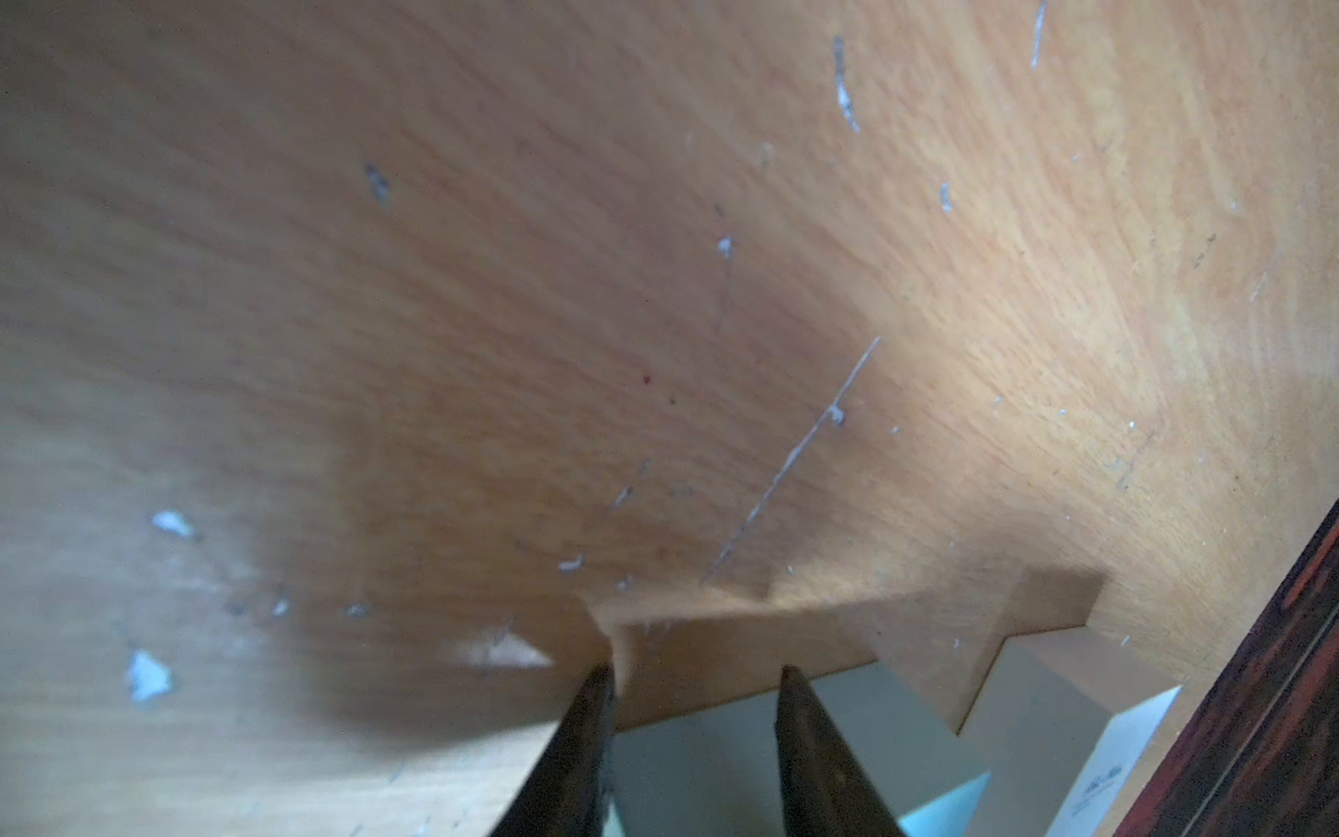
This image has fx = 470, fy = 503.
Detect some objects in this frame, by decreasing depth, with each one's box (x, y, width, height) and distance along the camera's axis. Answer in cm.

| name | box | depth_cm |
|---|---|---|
| white box | [960, 628, 221, 209] | 16.9 |
| white box | [612, 663, 377, 174] | 10.0 |

